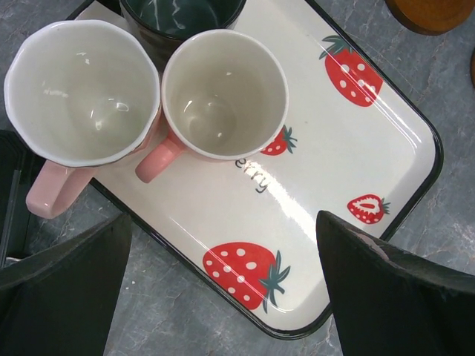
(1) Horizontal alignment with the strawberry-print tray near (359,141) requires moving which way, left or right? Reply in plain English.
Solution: Right, that's it.
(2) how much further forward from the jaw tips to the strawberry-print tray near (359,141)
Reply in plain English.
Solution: The strawberry-print tray near (359,141): 156 mm.
